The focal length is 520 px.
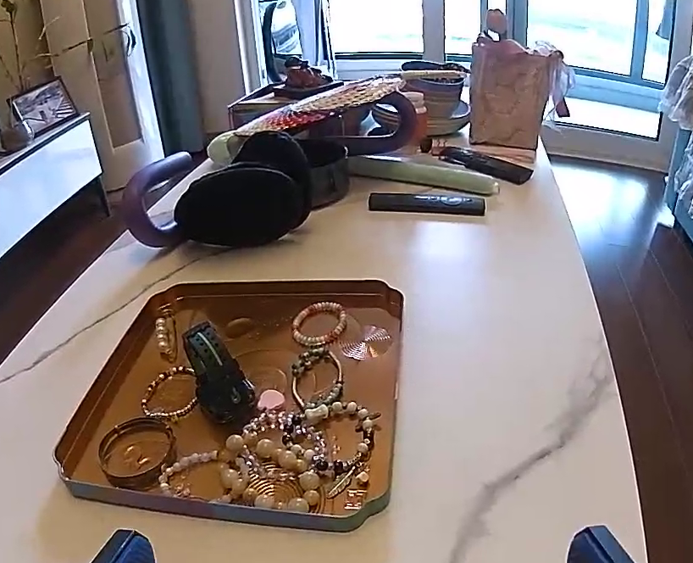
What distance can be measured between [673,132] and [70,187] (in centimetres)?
239.3

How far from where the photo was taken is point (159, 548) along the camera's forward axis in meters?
0.287

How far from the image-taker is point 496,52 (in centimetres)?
80.3

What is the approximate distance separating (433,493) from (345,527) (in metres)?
0.064

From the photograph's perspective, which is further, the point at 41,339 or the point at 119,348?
the point at 41,339

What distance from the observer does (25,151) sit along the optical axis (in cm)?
135.0

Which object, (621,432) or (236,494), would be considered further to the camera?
(621,432)

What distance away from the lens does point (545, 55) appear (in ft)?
2.606

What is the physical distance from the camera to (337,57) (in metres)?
3.545

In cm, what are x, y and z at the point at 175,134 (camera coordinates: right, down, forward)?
(-75.5, -68.2, 219.8)

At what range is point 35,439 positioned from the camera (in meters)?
0.373

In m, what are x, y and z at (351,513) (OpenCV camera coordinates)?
(0.002, 0.137, 0.289)

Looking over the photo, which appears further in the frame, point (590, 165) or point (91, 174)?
point (590, 165)

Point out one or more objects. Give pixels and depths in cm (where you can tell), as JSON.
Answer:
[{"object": "black-and-green wristband", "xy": [216, 379], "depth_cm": 35.7}, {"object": "copper tray", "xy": [93, 417], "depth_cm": 38.3}, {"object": "gold bangle", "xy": [137, 453]}, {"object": "pink bag", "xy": [512, 95], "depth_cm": 83.6}, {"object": "pink bead bracelet", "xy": [319, 324]}]

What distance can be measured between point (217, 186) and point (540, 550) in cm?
44.6

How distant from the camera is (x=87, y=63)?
159.4 centimetres

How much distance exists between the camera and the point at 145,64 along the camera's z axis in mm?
1829

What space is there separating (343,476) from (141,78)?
1.920 meters
